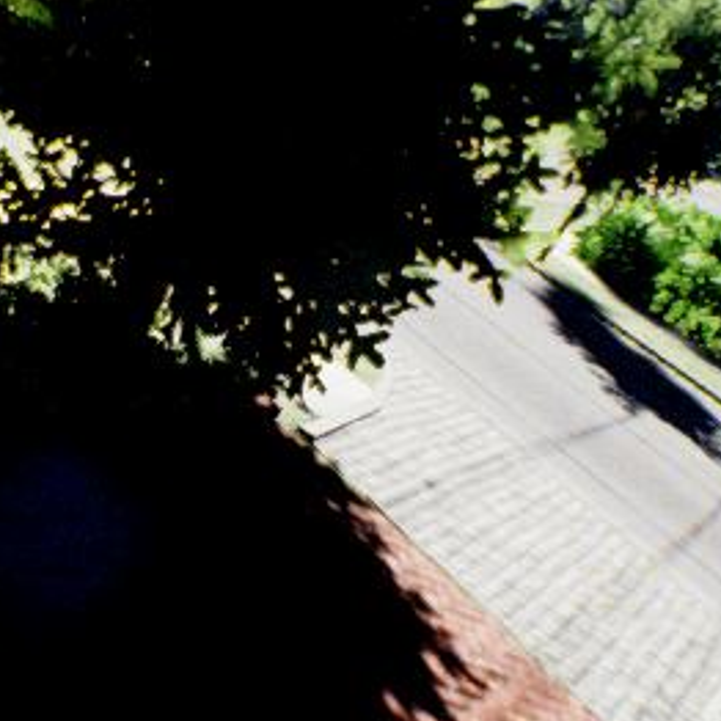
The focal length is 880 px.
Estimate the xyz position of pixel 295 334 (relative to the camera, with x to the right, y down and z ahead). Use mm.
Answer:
(-496, -170, 6242)

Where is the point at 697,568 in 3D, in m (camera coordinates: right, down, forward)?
(3.79, 2.45, 10.93)

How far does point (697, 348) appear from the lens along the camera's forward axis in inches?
855

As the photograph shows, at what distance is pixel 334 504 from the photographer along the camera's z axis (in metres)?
7.61

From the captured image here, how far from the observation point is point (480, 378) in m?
12.5

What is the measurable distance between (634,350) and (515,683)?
42.1 ft

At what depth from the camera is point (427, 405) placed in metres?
10.6

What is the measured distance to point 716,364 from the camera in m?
21.2

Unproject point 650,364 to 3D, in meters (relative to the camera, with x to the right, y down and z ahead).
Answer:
(5.50, 0.14, 18.50)

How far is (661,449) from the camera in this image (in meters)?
14.1

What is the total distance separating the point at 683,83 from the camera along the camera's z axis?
19.0 m

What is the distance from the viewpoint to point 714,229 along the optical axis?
30.1 metres

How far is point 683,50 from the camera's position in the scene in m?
18.6
